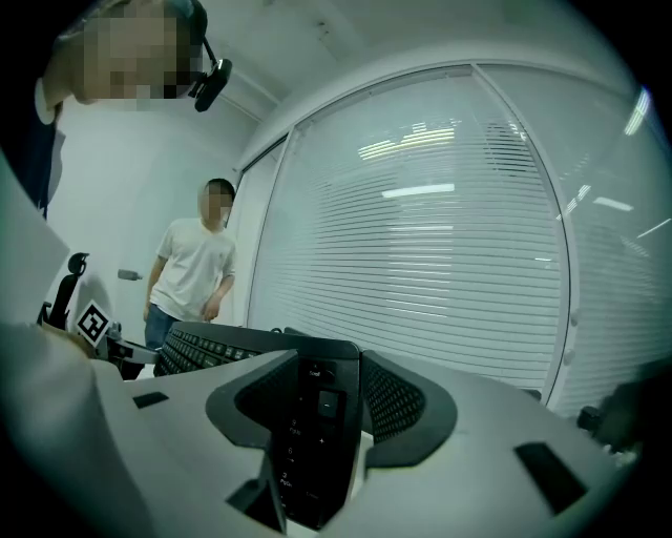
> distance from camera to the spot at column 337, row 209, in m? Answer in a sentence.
Looking through the camera, the spot at column 337, row 209 is about 0.571 m away.
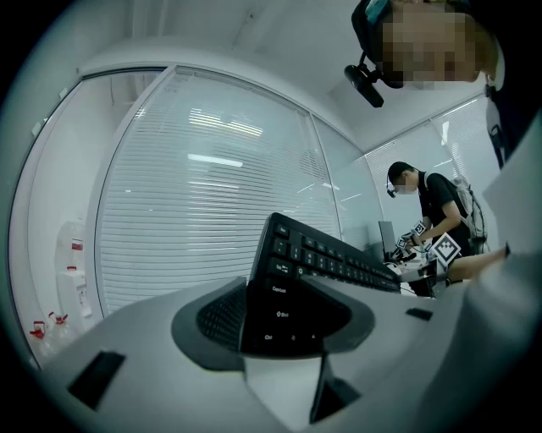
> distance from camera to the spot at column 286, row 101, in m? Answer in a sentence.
Looking through the camera, the spot at column 286, row 101 is about 0.886 m away.
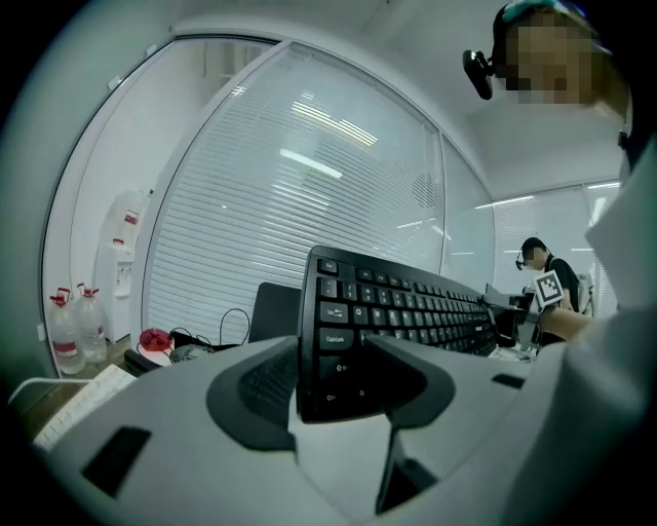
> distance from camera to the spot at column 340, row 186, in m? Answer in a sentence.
Looking through the camera, the spot at column 340, row 186 is about 0.520 m away.
